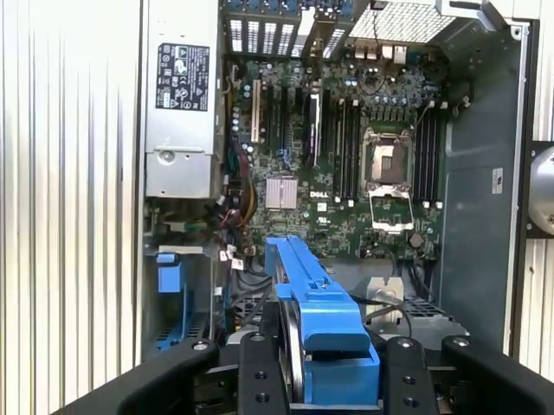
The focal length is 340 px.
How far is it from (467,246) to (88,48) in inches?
23.42

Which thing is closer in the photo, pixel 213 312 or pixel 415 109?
pixel 213 312

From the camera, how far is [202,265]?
0.41 meters

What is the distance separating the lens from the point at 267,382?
8.1 cm

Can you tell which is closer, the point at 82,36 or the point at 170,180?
the point at 170,180

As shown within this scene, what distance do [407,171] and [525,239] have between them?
0.18 metres

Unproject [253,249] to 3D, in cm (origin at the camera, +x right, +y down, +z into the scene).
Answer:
(-3.6, 5.7, 48.5)

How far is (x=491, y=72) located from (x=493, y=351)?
43.0cm

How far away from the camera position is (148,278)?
349mm

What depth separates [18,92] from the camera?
0.47 meters

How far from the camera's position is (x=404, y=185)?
0.50 meters

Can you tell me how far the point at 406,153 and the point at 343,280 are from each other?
0.696 ft

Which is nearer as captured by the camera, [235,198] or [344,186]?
[235,198]

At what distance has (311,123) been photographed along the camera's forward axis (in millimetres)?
420

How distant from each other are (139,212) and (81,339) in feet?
0.96

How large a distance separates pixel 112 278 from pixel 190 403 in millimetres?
460

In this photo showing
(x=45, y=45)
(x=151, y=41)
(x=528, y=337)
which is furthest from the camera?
(x=528, y=337)

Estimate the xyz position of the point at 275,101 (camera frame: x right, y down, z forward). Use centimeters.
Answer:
(-0.4, -15.4, 48.3)

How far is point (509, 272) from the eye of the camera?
369mm

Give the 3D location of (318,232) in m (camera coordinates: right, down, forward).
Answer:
(0.058, 0.033, 0.497)

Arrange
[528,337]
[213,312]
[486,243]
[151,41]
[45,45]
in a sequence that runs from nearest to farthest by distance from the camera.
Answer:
[151,41] < [213,312] < [486,243] < [45,45] < [528,337]

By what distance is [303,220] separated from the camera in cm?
49.5

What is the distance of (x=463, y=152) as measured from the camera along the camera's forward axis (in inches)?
18.58
